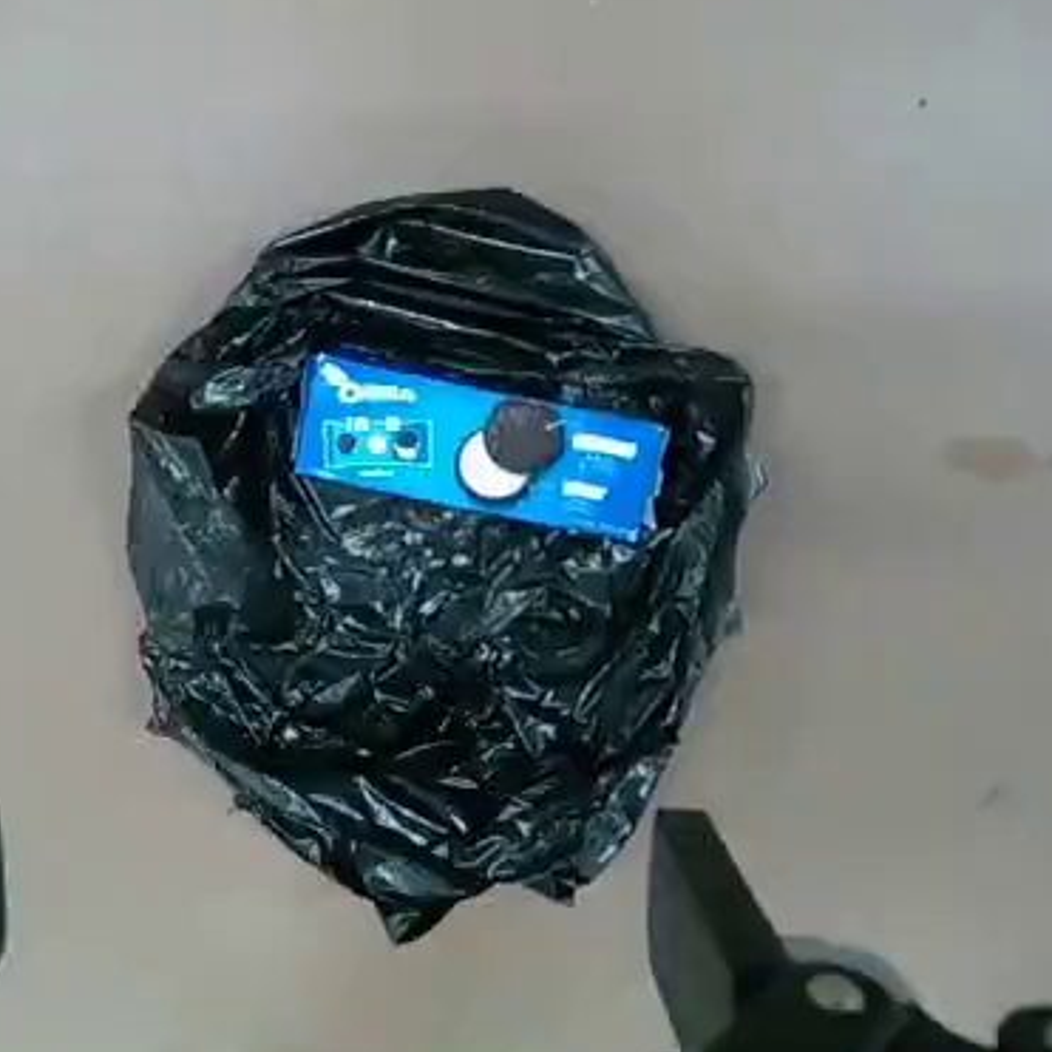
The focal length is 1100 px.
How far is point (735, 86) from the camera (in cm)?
55.5
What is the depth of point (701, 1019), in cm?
11.6
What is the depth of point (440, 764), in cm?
62.9
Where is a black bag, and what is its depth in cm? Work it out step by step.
Location: (432, 693)
Opposite edges: (195, 335), (673, 744)
Size in the image = √((673 − 195)² + (744 − 335)²) = 629 px
Physical size ≈ 32.9 cm
Distance from the camera = focal length × physical size / size in the image = 1100 × 32.9 / 629 = 57.5 cm
